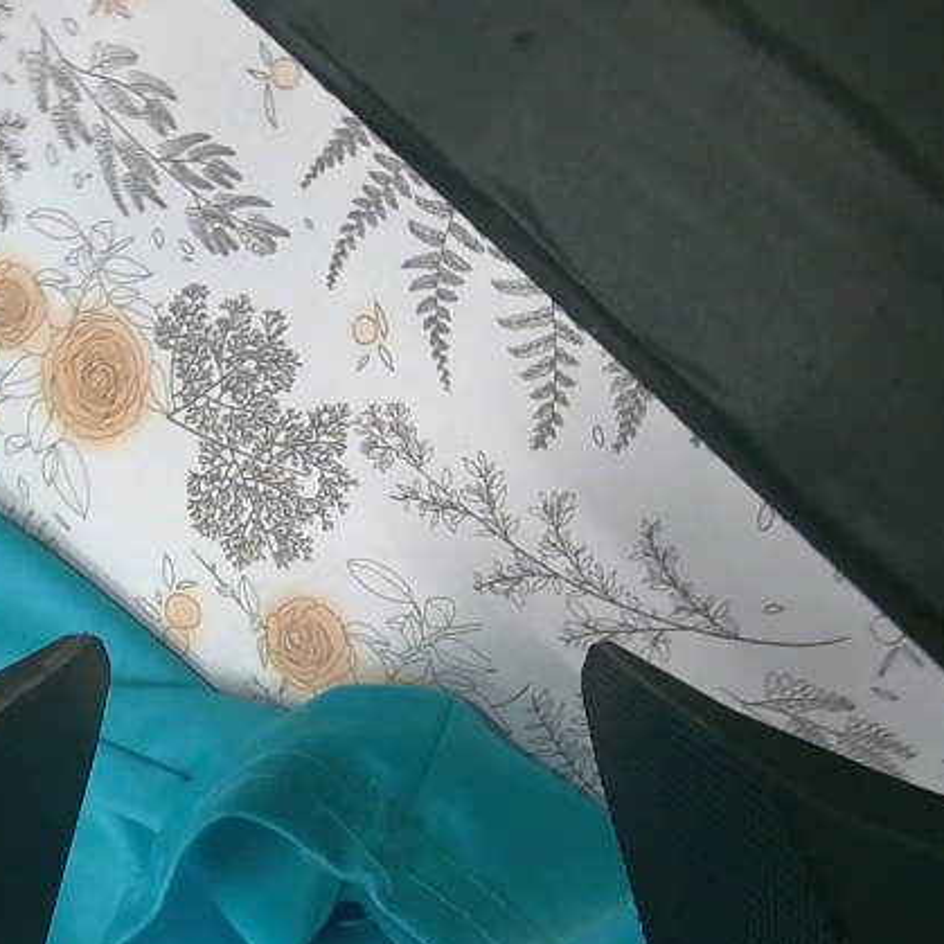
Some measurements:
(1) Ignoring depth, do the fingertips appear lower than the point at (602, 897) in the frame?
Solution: no
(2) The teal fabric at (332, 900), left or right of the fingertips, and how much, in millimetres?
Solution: 2 left
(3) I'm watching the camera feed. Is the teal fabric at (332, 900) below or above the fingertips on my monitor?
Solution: below
